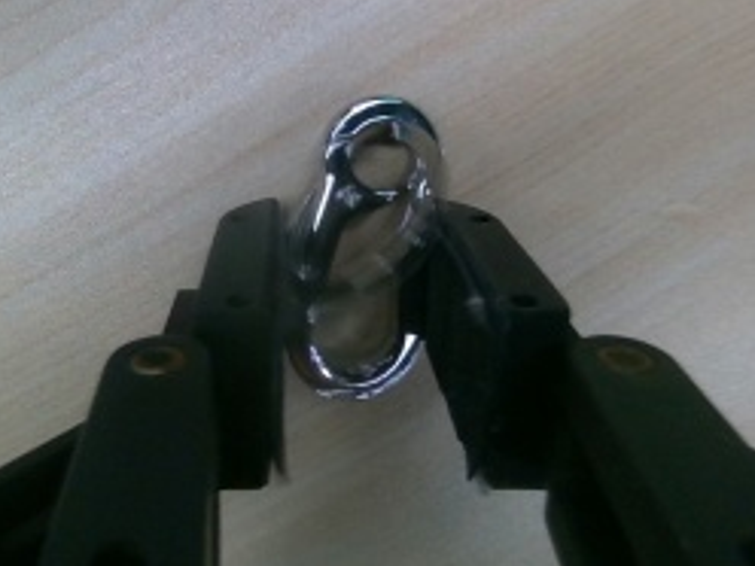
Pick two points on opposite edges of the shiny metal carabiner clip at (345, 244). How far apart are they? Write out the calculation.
Physical span ≈ 1.9 cm
Endpoints: (289, 236), (421, 256)
Span in the image = √((421 - 289)² + (256 - 236)²) = 134 px
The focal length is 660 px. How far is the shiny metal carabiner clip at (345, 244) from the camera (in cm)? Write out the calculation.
Distance from the camera = focal length · physical span / span in the image = 660 · 1.9 / 134 = 9.4 cm
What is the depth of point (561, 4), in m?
0.110
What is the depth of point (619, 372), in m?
0.069
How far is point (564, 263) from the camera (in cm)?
11.4
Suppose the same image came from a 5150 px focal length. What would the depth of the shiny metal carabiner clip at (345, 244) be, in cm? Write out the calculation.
Distance from the camera = focal length · physical span / span in the image = 5150 · 1.9 / 134 = 73.0 cm
